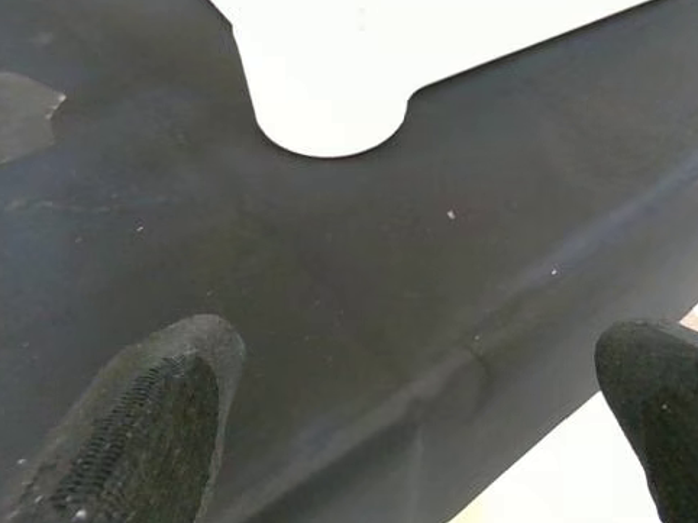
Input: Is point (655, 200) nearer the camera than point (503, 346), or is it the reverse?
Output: Point (503, 346)
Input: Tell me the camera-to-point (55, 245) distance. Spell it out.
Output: Nineteen centimetres
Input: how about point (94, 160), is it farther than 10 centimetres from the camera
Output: Yes
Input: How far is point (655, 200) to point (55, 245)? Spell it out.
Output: Twenty-one centimetres
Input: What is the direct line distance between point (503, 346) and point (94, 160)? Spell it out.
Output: Sixteen centimetres
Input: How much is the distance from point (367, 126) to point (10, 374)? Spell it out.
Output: Thirteen centimetres
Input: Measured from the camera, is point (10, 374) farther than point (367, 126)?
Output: No
